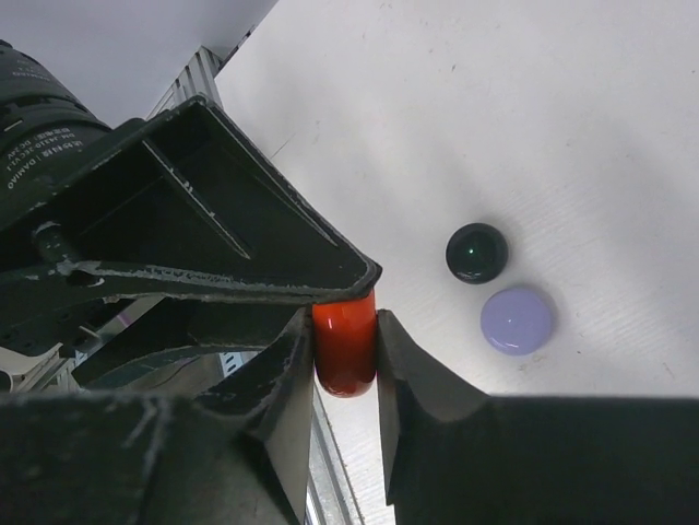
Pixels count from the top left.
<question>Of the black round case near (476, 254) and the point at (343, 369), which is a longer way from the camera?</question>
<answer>The black round case near (476, 254).</answer>
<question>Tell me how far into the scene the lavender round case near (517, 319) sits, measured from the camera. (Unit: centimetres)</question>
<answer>30.6cm.</answer>
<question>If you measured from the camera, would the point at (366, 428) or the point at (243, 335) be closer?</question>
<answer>The point at (243, 335).</answer>
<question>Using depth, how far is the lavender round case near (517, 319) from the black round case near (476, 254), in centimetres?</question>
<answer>5.7cm.</answer>
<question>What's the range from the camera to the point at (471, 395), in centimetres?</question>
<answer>7.5cm.</answer>
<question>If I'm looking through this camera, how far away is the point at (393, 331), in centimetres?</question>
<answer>11.7cm.</answer>
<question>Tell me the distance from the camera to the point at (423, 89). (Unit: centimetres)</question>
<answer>40.7cm.</answer>
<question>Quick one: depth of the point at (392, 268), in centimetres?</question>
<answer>39.6cm.</answer>
